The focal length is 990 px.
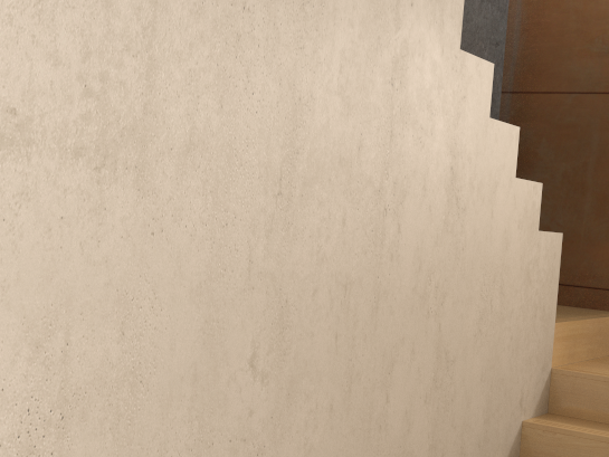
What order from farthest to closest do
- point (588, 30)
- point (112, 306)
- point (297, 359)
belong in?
point (588, 30), point (297, 359), point (112, 306)

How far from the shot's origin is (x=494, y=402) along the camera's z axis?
3.46m

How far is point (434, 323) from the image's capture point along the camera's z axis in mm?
3054

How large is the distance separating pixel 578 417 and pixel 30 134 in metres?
2.69

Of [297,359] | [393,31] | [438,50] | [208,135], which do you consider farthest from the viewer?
[438,50]

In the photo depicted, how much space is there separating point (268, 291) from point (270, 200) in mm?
215

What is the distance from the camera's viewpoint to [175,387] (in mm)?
2143

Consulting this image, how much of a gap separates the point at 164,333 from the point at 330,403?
0.68 m

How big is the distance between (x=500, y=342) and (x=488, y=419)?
272mm

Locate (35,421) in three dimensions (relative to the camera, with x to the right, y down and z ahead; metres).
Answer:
(-0.48, 0.35, 1.85)

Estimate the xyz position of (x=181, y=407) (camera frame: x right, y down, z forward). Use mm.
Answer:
(-261, 383, 2162)

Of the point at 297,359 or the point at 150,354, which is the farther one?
the point at 297,359

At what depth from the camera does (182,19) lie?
2.07 metres

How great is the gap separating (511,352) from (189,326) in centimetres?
172

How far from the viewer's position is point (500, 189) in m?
3.37

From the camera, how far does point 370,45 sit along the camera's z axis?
2.65 metres

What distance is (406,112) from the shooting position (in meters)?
2.82

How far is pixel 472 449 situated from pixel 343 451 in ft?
2.67

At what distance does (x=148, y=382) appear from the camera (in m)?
2.07

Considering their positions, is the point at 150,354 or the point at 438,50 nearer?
the point at 150,354

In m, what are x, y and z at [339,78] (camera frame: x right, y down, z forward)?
(0.09, -0.38, 2.54)

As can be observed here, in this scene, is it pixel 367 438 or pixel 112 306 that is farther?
pixel 367 438

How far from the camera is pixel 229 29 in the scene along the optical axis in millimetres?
2191
